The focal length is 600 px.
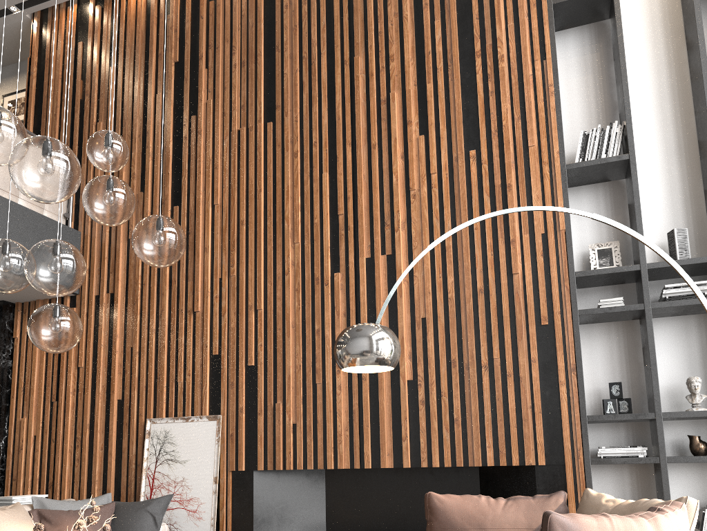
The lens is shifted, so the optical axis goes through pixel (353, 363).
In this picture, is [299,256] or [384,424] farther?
[299,256]

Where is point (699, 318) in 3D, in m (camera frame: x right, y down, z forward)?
(2.46, -0.32, 4.30)

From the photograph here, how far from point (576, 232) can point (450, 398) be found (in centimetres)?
166

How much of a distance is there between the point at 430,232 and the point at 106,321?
3017mm

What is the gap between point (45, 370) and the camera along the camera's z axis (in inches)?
222

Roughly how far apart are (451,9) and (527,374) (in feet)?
9.59

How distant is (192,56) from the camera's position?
5571mm

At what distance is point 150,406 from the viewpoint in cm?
516

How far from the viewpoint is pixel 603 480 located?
14.3 feet

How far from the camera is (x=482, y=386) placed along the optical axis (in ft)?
14.0

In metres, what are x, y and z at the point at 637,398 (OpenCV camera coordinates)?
(2.05, 0.25, 4.36)

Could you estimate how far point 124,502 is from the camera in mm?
4698

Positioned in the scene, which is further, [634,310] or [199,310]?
[199,310]

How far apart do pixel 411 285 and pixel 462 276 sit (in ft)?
1.29

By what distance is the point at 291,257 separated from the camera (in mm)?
4915

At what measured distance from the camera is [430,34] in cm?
478

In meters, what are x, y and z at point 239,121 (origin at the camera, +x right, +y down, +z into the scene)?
(-1.00, -2.12, 5.28)

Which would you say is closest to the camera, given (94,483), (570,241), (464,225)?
(464,225)

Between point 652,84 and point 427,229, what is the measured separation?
2.08m

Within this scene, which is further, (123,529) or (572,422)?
(123,529)

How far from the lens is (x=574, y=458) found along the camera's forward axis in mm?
4000

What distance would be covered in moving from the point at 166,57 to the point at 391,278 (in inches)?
126

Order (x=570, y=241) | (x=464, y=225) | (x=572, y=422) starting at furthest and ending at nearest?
(x=570, y=241) > (x=572, y=422) > (x=464, y=225)
